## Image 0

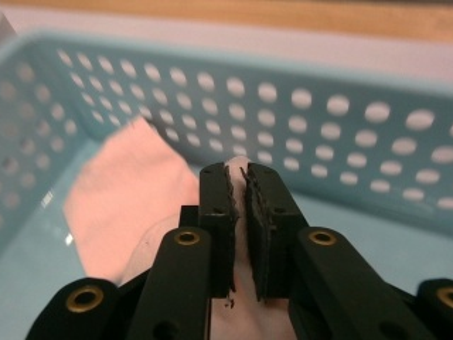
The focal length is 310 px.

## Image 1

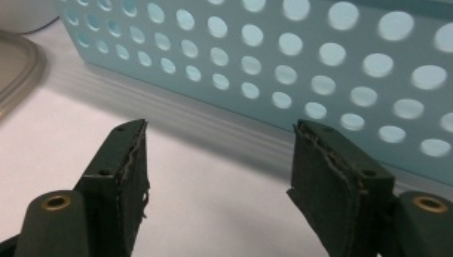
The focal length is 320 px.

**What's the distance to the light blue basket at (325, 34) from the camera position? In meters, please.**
0.112 m

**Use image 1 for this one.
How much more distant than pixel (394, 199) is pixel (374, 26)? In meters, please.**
0.029 m

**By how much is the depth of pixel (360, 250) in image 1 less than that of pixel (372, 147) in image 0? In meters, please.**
0.064 m

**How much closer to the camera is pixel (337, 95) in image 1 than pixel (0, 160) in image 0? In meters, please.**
0.036 m

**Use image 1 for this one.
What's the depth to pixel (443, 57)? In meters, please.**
0.101 m

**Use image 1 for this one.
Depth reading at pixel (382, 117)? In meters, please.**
0.129 m

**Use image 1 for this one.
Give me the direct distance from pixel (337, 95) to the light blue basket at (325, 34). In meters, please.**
0.028 m

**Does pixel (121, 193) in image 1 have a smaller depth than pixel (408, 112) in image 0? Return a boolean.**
true

